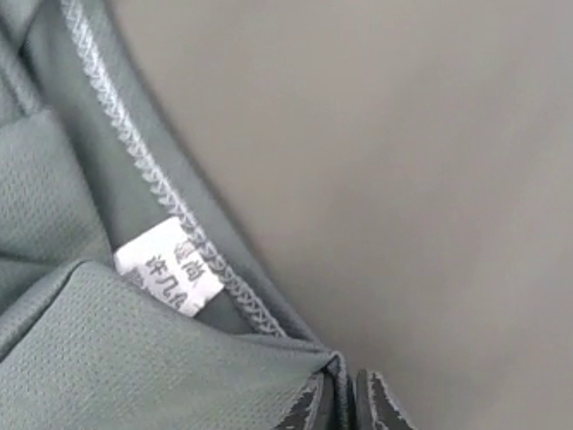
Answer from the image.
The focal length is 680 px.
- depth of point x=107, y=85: 0.162 metres
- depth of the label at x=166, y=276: 0.160 metres
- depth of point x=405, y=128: 0.165 metres
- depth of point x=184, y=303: 0.159 metres
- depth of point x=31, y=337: 0.154 metres
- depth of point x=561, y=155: 0.166 metres
